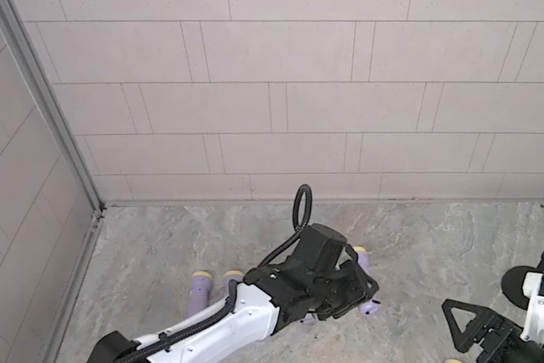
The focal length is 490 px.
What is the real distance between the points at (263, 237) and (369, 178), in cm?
30.3
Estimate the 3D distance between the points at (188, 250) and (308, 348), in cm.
36.7
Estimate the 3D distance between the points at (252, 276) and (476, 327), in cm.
28.7
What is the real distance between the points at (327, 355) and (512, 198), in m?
0.649
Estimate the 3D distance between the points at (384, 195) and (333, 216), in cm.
15.1
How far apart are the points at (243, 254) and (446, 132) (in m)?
0.538
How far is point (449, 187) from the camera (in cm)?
122.3
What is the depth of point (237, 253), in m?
1.109
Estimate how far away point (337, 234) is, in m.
0.695
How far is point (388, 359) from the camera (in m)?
0.943
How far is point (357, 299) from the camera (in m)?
0.743
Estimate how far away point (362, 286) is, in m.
0.740
